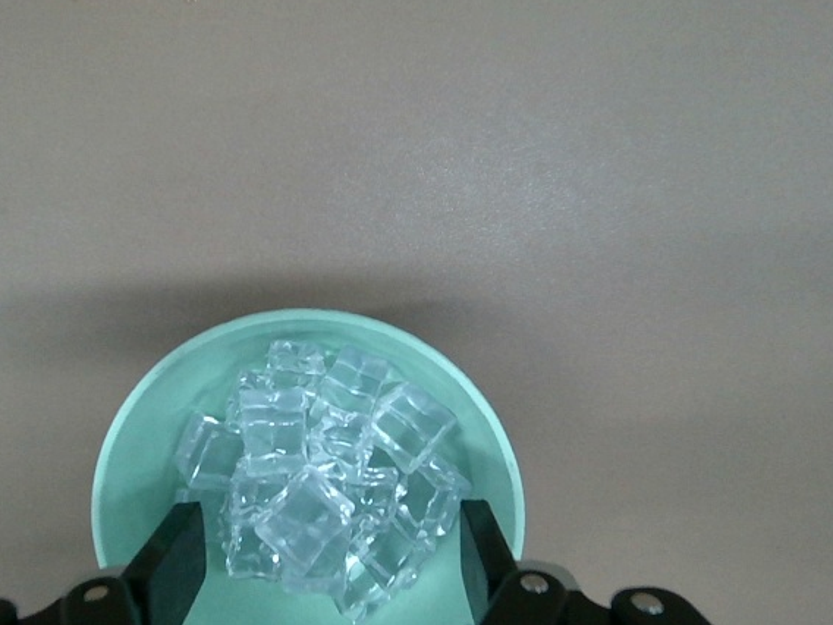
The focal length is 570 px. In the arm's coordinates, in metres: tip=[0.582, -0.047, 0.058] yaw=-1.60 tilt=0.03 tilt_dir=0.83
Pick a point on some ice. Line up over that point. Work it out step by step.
Ice: pixel (412, 423)
Spot straight below the gripper: (340, 472)
Error right in the image ≈ 0.025 m
Error up in the image ≈ 0.019 m
Image right, in the arm's axes = (cos(yaw), sin(yaw)) = (cos(-1.60), sin(-1.60)) = (-0.029, -1.000)
Image up, in the arm's axes = (-sin(yaw), cos(yaw)) = (1.000, -0.029)
Move = error right × image right + error up × image up = 0.025 × (-0.029, -1.000) + 0.019 × (1.000, -0.029) = (0.018, -0.026) m
Target = tip + move = (0.582, -0.047) + (0.018, -0.026) = (0.600, -0.073) m
Length of the move = √(0.018² + (-0.026)²) = 0.032 m
Lined up before the move (within 0.02 m)? 0.032 ≥ 0.02, so no
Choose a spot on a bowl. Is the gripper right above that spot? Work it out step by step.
Bowl: pixel (242, 622)
Spot straight below the gripper: (340, 472)
Error right in the image ≈ -0.036 m
Error up in the image ≈ -0.054 m
Image right, in the arm's axes = (cos(yaw), sin(yaw)) = (cos(-1.60), sin(-1.60)) = (-0.029, -1.000)
Image up, in the arm's axes = (-sin(yaw), cos(yaw)) = (1.000, -0.029)
Move = error right × image right + error up × image up = -0.036 × (-0.029, -1.000) + (-0.054) × (1.000, -0.029) = (-0.053, 0.038) m
Target = tip + move = (0.582, -0.047) + (-0.053, 0.038) = (0.529, -0.009) m
Length of the move = √((-0.053)² + 0.038²) = 0.065 m
Lined up (within 0.02 m)? 0.065 ≥ 0.02, so no
